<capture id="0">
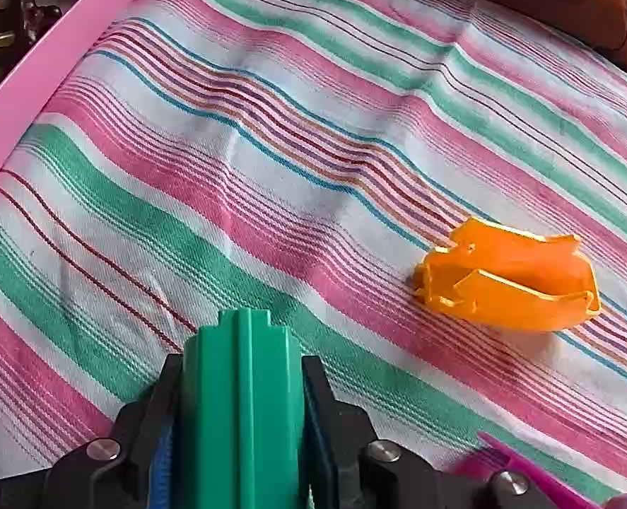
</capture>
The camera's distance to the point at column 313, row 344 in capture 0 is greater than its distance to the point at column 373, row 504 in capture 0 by 6 cm.
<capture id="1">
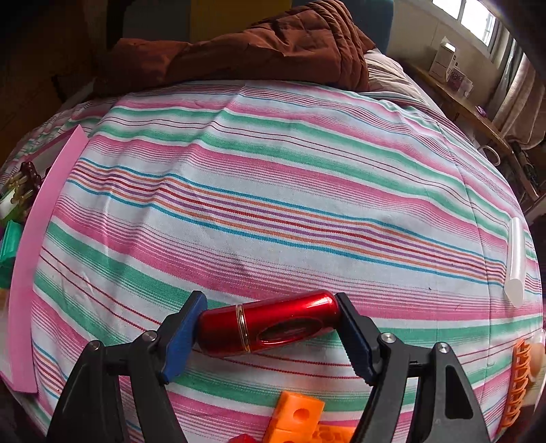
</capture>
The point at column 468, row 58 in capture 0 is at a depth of 22 cm.
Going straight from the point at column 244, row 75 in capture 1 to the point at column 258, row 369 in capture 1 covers 34 cm.
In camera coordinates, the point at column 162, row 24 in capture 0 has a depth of 19 cm.
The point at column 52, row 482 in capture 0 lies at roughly 6 cm from the camera.
